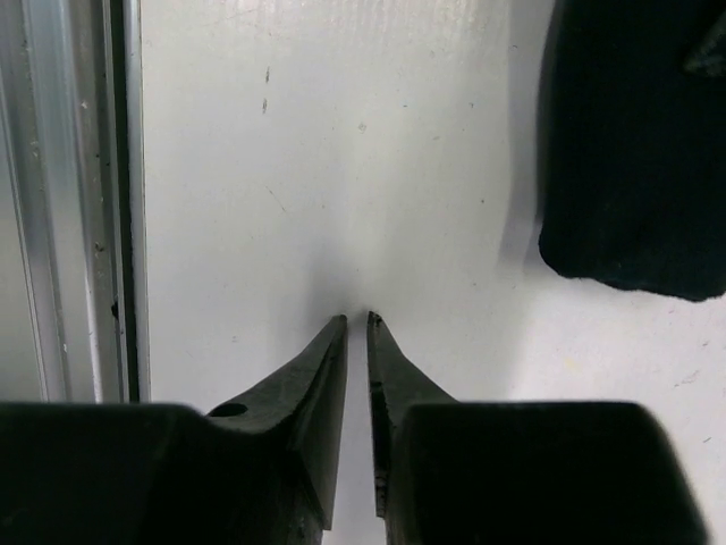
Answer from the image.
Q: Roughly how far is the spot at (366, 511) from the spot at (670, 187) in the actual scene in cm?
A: 16.4 cm
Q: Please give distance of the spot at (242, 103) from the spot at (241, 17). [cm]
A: 2.1 cm
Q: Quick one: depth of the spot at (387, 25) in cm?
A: 11.5 cm
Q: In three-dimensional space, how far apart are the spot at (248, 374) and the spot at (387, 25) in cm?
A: 11.9 cm
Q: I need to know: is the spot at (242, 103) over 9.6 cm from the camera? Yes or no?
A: Yes
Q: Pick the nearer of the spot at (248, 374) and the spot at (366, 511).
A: The spot at (248, 374)
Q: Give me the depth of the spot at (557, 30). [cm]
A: 11.7 cm
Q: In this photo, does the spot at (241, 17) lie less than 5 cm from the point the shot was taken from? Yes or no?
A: No
